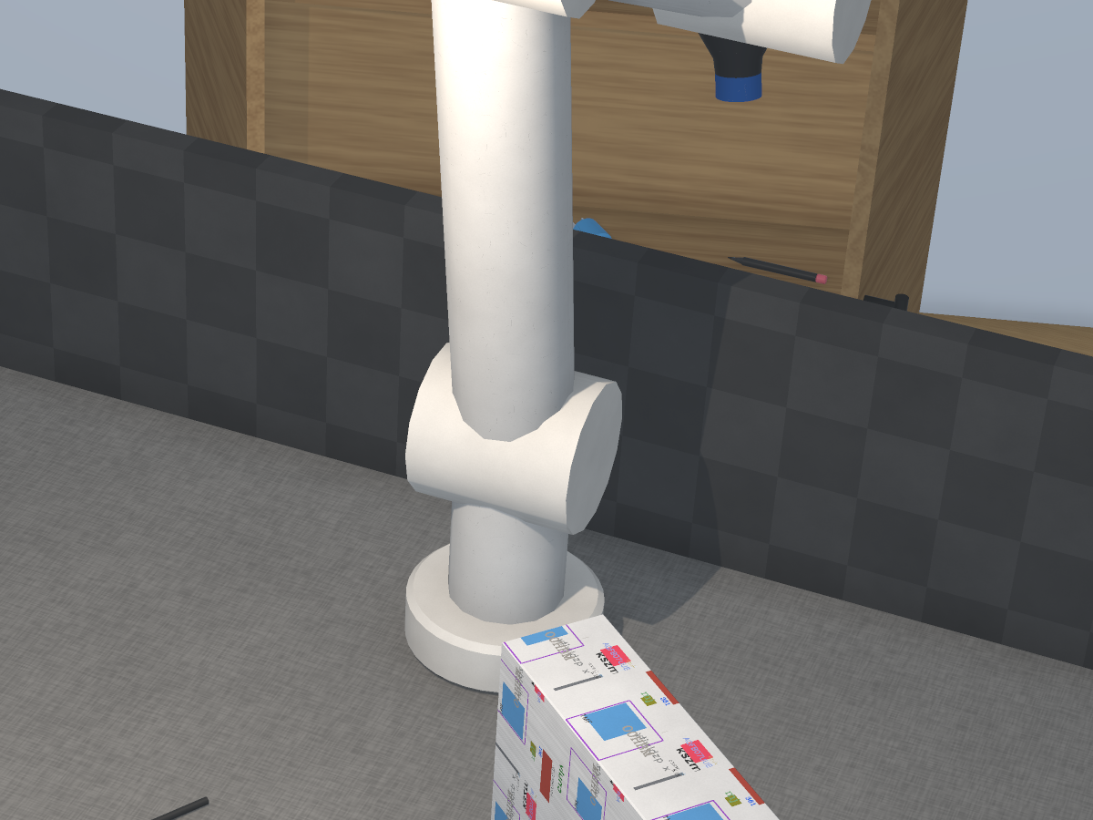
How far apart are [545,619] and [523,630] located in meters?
0.018

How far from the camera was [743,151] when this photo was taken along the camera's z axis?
2638 millimetres

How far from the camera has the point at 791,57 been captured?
258.0 cm

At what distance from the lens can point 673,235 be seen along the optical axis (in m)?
2.645

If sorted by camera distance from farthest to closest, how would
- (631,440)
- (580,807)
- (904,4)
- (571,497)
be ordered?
1. (904,4)
2. (631,440)
3. (571,497)
4. (580,807)

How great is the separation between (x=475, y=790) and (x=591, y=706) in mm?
216

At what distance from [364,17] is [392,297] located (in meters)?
0.952

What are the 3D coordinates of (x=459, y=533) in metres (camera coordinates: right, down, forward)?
(-0.050, 0.071, 1.566)

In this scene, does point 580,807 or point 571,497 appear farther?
point 571,497

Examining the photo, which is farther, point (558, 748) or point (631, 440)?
point (631, 440)

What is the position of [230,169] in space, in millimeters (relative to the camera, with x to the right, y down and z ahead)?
(-197, -150, 1687)

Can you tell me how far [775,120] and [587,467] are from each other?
115.2 centimetres

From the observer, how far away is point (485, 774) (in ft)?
4.991

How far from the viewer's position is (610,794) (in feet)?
4.186

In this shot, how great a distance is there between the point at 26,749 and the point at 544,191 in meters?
0.437

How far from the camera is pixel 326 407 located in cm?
175.5

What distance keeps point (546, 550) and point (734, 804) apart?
1.078 feet

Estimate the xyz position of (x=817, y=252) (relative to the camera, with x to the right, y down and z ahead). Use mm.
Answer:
(263, -153, 2633)

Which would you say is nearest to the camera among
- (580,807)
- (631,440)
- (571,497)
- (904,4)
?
(580,807)

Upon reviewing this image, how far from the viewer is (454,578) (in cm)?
158.6

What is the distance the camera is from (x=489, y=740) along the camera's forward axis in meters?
1.547

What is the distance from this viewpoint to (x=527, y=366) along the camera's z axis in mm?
1467

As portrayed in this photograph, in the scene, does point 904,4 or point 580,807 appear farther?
point 904,4
